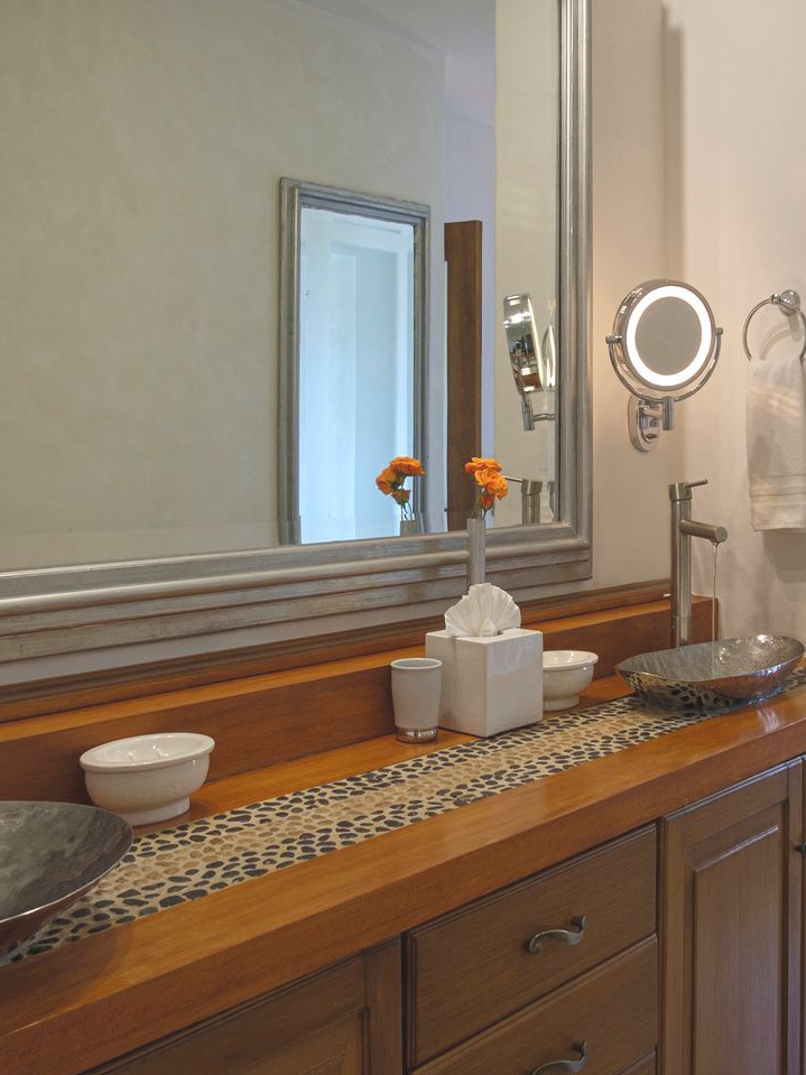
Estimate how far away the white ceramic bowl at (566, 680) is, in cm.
188.8
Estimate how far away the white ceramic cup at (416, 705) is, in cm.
171.1
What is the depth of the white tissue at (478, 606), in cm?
179.3
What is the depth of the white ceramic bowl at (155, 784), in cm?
132.4
